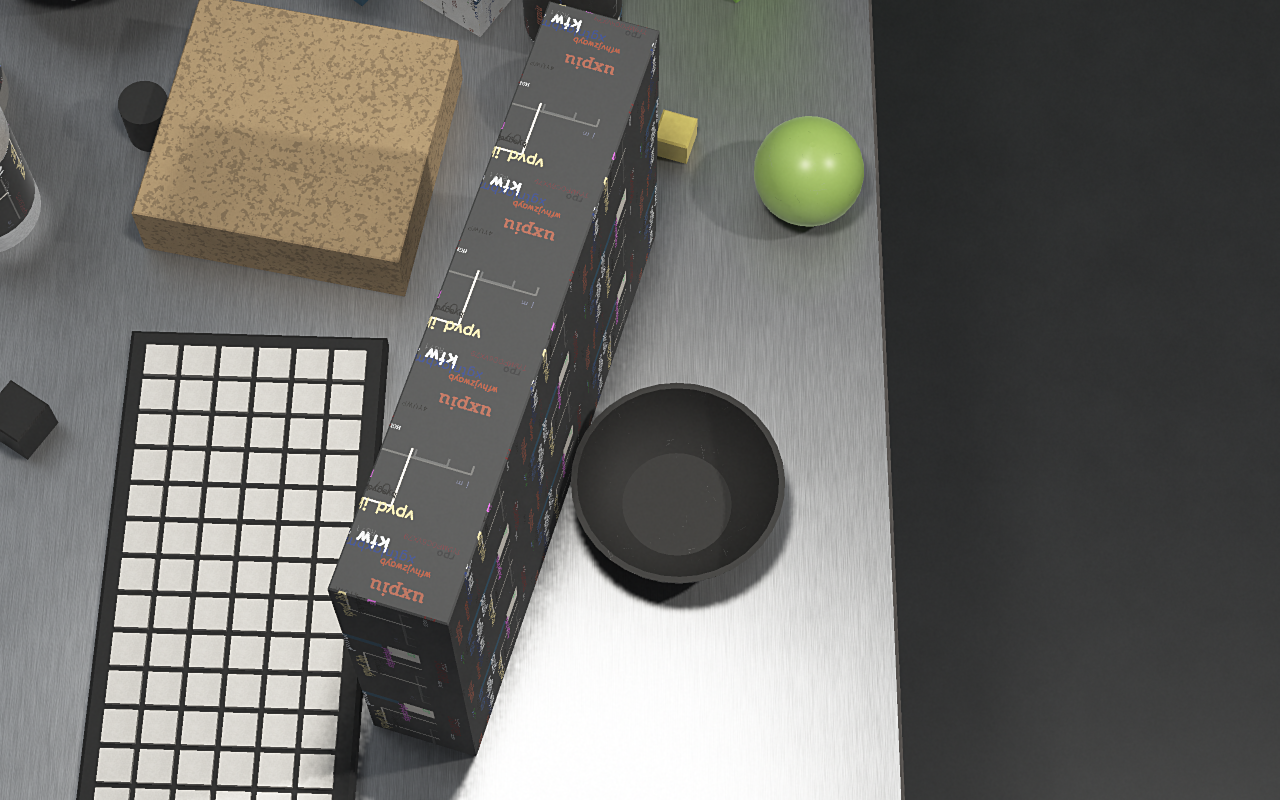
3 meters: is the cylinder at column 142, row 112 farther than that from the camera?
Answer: no
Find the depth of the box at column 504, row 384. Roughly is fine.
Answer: ~1.1 meters
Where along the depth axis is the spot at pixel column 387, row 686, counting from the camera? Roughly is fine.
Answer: ~1.1 meters
